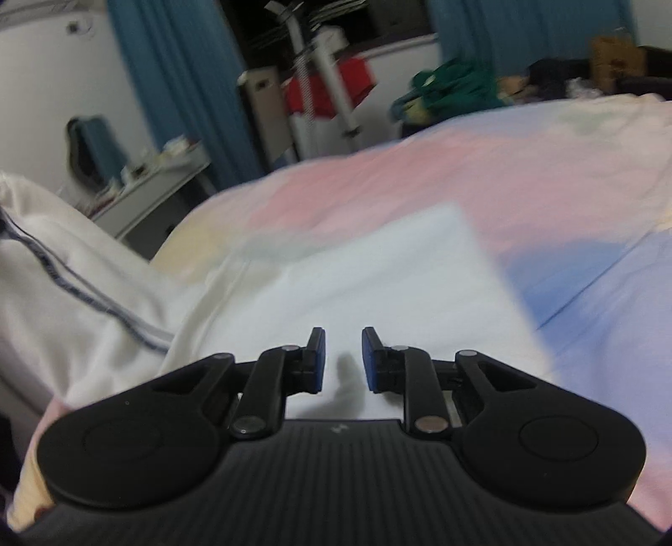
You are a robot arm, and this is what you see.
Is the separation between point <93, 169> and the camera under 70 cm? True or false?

false

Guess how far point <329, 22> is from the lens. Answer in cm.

159.3 cm

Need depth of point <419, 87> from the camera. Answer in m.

1.238 m

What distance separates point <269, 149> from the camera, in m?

1.083 m

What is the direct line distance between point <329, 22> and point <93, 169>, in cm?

172.4 cm

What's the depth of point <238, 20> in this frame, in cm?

157.5 cm

